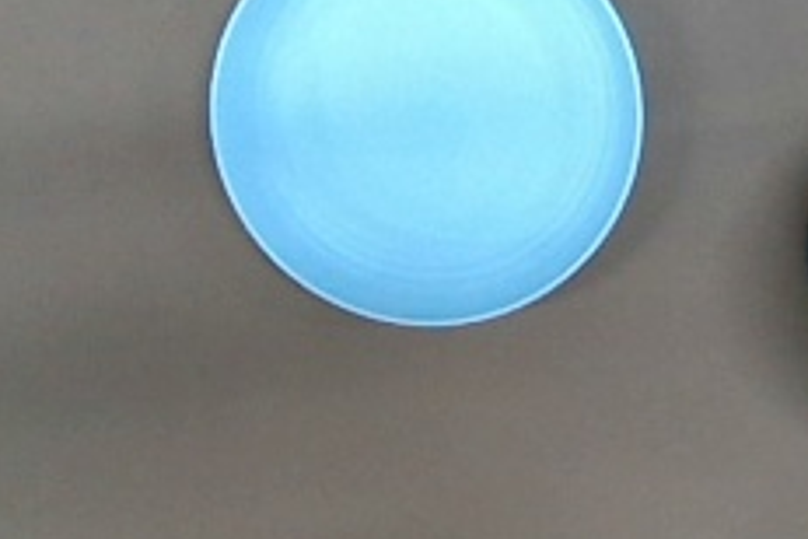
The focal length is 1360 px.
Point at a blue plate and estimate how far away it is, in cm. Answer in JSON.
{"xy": [428, 82], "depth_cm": 64.4}
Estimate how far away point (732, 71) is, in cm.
64.3
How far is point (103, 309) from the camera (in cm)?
66.8
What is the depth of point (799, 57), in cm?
64.1
